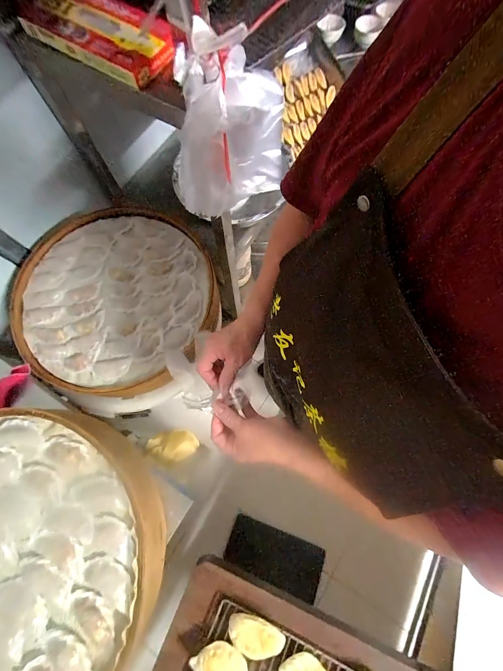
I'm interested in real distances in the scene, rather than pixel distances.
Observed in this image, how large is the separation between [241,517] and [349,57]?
2.019 meters

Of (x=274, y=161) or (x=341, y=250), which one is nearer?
(x=341, y=250)

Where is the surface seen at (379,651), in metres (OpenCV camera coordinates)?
(0.224, 0.558, 0.464)

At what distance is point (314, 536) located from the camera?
1165 millimetres

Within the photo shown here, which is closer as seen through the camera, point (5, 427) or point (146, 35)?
point (146, 35)

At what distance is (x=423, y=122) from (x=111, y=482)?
62.9 centimetres

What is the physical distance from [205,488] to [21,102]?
1.376m

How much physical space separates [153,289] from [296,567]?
1223 mm

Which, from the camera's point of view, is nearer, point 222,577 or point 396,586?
point 222,577

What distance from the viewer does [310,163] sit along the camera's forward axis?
0.314 m

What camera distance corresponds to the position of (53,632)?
1.282 feet

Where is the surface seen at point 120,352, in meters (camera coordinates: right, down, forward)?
(-0.327, 0.042, 0.662)

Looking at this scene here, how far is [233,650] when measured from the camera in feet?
1.477

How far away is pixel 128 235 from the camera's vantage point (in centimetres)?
74.7

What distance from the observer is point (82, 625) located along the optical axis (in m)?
0.382

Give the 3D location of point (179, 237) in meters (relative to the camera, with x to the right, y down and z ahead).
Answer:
(-0.201, -0.272, 0.758)

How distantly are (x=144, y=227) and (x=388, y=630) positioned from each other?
1608 mm

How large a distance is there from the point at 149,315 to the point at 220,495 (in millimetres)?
920

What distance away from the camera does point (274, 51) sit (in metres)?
0.486

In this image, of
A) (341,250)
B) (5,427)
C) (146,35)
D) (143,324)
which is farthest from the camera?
(143,324)

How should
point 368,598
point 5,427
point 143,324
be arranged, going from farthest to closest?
point 368,598
point 143,324
point 5,427

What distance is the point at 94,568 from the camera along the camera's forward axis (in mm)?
416

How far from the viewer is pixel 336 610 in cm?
99.8
